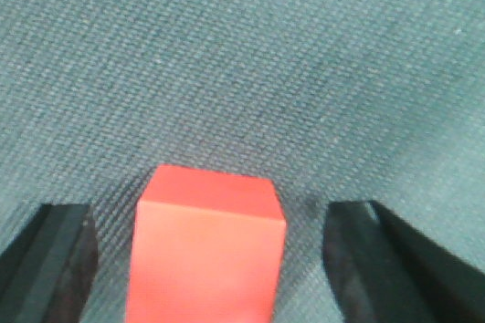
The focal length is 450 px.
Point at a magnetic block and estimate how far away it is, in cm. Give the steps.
Pixel: (209, 232)
Endpoints: (132, 248), (279, 269)
Span in the image = sqrt((279 - 132)**2 + (269 - 248)**2) = 148 px
Actual span ~ 3.3 cm
Depth = focal length * actual span / span in the image = 450 * 3.3 / 148 = 10.0 cm
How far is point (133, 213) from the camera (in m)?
0.125
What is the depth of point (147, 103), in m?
0.120
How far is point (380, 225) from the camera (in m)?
0.097
